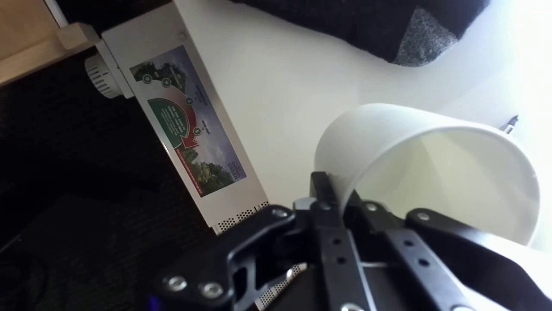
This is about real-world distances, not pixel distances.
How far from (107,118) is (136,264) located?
1.796 feet

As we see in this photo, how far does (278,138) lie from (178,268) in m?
0.20

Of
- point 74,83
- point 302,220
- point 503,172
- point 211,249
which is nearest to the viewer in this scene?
point 211,249

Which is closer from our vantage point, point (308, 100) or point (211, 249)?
point (211, 249)

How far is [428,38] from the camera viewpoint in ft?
0.84

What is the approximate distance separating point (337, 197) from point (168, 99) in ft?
1.11

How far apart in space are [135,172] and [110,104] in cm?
23.6

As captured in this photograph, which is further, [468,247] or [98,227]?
[98,227]

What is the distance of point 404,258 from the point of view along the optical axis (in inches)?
3.58

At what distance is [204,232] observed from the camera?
119.8 centimetres

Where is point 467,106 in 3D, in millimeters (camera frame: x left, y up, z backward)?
(-183, 48, -302)

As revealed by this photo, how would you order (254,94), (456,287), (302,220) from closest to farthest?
(456,287)
(302,220)
(254,94)

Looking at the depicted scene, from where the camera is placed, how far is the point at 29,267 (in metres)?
1.11

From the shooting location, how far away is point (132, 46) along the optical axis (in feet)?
1.30

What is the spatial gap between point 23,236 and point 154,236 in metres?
0.42

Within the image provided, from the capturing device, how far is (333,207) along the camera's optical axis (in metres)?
0.13

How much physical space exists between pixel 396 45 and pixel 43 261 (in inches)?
52.58

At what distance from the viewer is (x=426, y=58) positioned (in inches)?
10.44

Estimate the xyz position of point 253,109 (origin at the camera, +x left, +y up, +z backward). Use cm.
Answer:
(1.9, 4.1, -27.1)

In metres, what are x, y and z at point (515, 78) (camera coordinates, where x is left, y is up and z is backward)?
(-0.227, 0.074, -0.300)

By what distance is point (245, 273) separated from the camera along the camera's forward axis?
0.10m

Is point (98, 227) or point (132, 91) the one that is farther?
point (98, 227)

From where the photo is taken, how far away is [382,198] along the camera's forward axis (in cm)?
21.4
